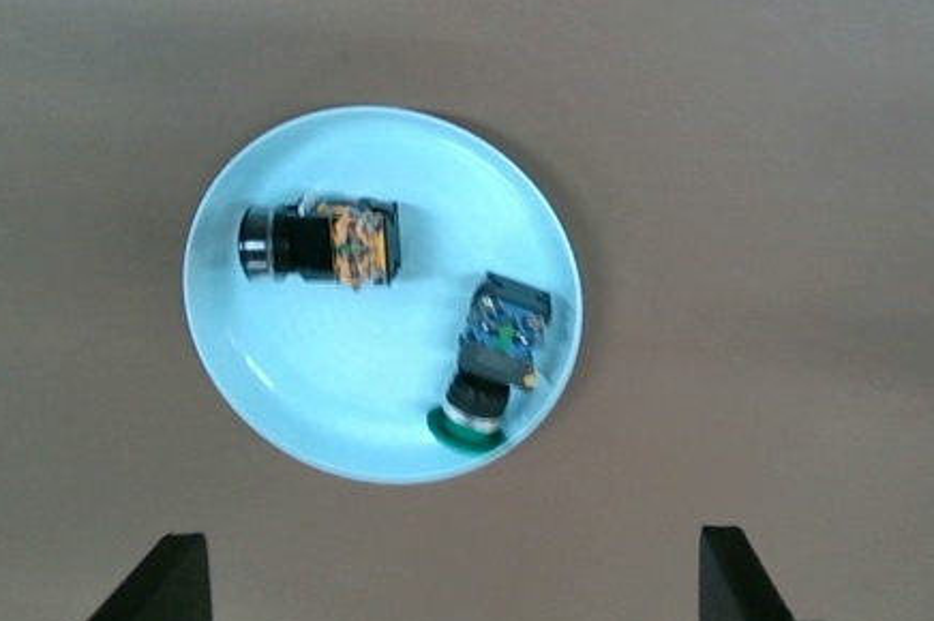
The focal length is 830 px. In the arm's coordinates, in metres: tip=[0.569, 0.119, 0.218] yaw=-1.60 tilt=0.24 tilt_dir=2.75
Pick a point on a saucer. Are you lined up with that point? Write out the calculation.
Saucer: at (358, 403)
Where the gripper would land: (529, 219)
Gap right in the image ≈ -0.087 m
Gap up in the image ≈ -0.096 m
Image right, in the arm's axes = (cos(yaw), sin(yaw)) = (cos(-1.60), sin(-1.60)) = (-0.029, -1.000)
Image up, in the arm's axes = (-sin(yaw), cos(yaw)) = (1.000, -0.029)
Move = gap right × image right + gap up × image up = -0.087 × (-0.029, -1.000) + (-0.096) × (1.000, -0.029) = (-0.093, 0.090) m
Target = tip + move = (0.569, 0.119) + (-0.093, 0.090) = (0.476, 0.209) m
Length of the move = √((-0.093)² + 0.090²) = 0.129 m
Lined up (within 0.02 m)? 0.129 ≥ 0.02, so no
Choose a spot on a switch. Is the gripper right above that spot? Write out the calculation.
Switch: at (328, 245)
Where the gripper would land: (529, 219)
Gap right in the image ≈ -0.086 m
Gap up in the image ≈ -0.004 m
Image right, in the arm's axes = (cos(yaw), sin(yaw)) = (cos(-1.60), sin(-1.60)) = (-0.029, -1.000)
Image up, in the arm's axes = (-sin(yaw), cos(yaw)) = (1.000, -0.029)
Move = gap right × image right + gap up × image up = -0.086 × (-0.029, -1.000) + (-0.004) × (1.000, -0.029) = (-0.002, 0.086) m
Target = tip + move = (0.569, 0.119) + (-0.002, 0.086) = (0.567, 0.205) m
Length of the move = √((-0.002)² + 0.086²) = 0.086 m
Lined up (within 0.02 m)? 0.086 ≥ 0.02, so no
